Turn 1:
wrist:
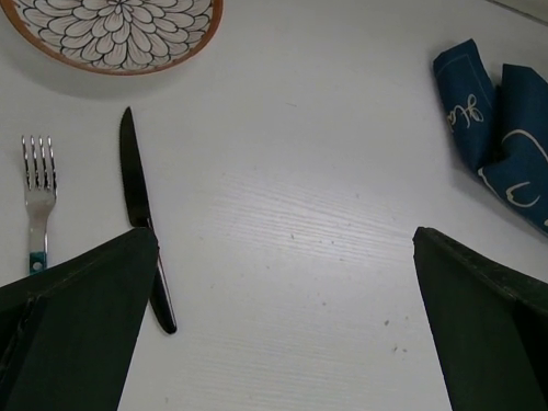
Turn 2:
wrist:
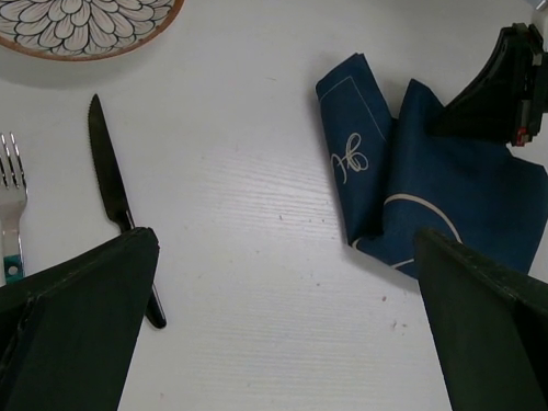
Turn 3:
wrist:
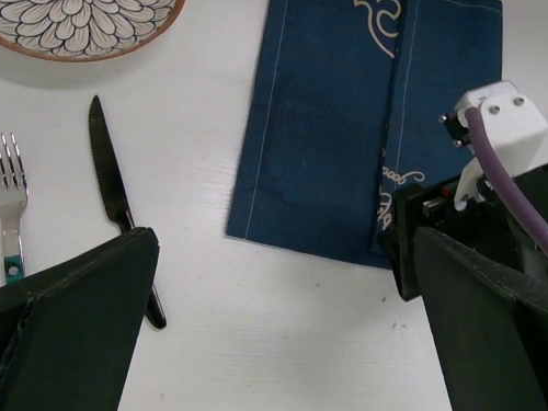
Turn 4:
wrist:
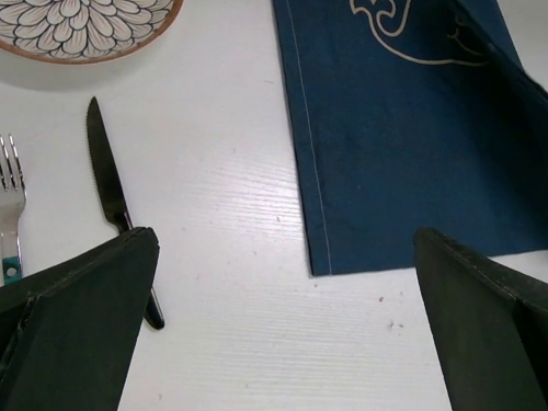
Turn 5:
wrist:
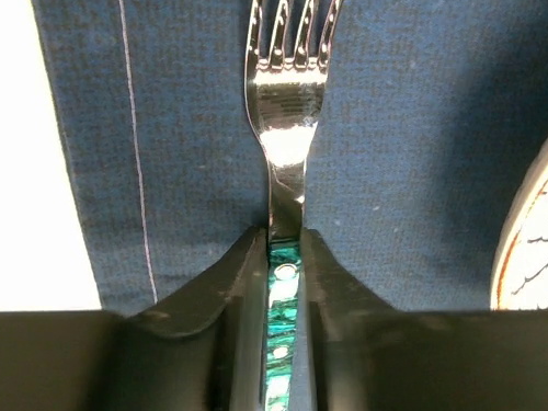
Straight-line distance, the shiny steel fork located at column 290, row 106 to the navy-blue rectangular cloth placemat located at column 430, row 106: 47 millimetres.
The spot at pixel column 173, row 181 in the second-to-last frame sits 401 millimetres from the camera.
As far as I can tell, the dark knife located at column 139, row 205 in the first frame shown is 397 millimetres from the camera.
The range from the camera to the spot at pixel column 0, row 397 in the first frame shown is 78 millimetres.
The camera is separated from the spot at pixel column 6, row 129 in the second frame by 373 millimetres.
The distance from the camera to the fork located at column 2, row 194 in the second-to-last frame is 362 millimetres.
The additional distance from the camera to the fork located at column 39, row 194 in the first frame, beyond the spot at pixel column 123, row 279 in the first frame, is 254 millimetres.
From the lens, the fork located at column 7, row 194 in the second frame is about 360 millimetres away.
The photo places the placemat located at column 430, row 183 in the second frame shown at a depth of 428 millimetres.
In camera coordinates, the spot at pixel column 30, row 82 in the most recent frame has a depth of 110 millimetres.
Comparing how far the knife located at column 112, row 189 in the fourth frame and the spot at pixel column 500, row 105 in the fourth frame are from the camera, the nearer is the knife located at column 112, row 189 in the fourth frame.
